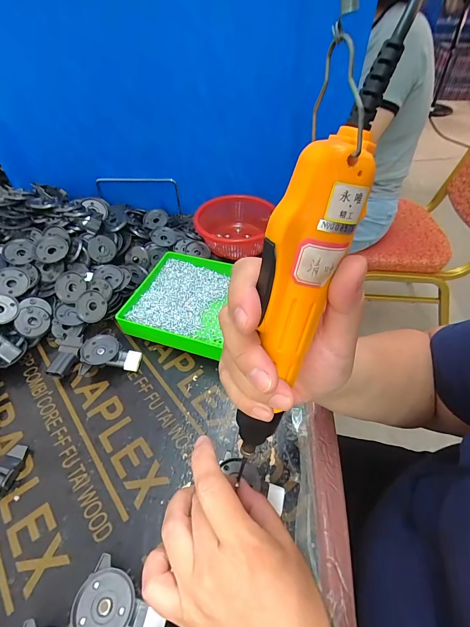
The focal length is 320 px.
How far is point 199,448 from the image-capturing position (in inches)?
9.05

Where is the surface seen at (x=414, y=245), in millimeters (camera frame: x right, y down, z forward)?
(562, -213, 1004)

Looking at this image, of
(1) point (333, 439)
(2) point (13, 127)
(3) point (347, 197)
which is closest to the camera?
(3) point (347, 197)

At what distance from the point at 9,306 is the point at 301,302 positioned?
1.316 feet

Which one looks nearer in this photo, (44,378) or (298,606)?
(298,606)

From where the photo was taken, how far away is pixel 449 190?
1105 millimetres

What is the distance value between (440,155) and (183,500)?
2478 mm

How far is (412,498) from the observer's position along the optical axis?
29.3cm

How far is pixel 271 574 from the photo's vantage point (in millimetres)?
185

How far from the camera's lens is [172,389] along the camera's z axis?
387 millimetres

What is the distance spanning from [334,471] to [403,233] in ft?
3.103

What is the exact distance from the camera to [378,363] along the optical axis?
0.927ft

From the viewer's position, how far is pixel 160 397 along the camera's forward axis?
378 mm

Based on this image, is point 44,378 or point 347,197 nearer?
point 347,197

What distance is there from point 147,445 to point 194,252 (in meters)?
0.316

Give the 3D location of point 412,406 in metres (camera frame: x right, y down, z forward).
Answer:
(0.177, 0.093, 0.319)

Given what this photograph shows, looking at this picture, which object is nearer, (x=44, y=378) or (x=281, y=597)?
(x=281, y=597)

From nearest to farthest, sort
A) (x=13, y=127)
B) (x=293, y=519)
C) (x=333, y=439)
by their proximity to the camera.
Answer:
(x=293, y=519)
(x=333, y=439)
(x=13, y=127)

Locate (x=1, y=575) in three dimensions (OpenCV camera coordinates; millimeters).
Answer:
(-195, 219, 269)

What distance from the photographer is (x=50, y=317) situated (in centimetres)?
42.6

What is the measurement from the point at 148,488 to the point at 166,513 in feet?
0.325

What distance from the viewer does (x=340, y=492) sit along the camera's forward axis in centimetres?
30.4

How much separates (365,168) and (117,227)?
0.439 metres
